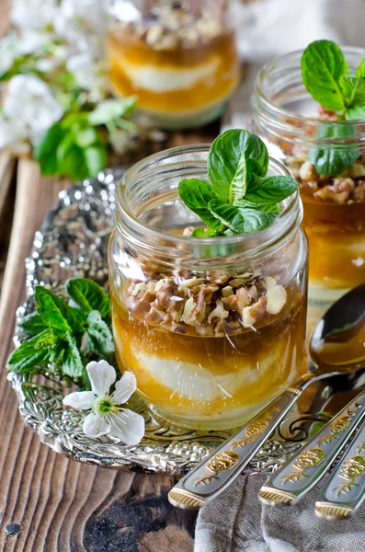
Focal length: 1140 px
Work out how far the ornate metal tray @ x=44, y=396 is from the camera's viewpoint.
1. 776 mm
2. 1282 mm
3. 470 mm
3
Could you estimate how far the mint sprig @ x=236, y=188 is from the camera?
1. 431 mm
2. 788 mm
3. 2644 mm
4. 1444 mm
1
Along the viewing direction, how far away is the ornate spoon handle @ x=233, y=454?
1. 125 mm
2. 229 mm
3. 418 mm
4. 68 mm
3
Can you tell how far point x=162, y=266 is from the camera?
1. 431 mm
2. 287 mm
1
